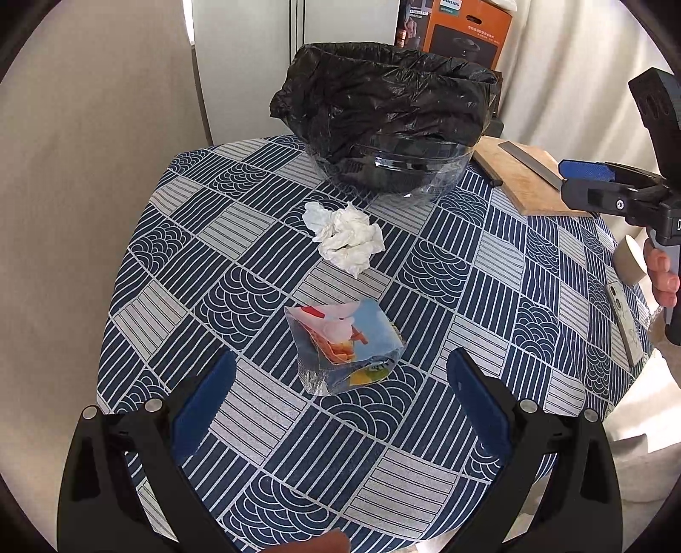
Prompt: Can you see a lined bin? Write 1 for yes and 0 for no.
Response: 1

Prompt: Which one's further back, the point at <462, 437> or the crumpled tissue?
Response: the crumpled tissue

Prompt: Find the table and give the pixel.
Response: <468, 297>

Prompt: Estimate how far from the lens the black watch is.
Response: not in view

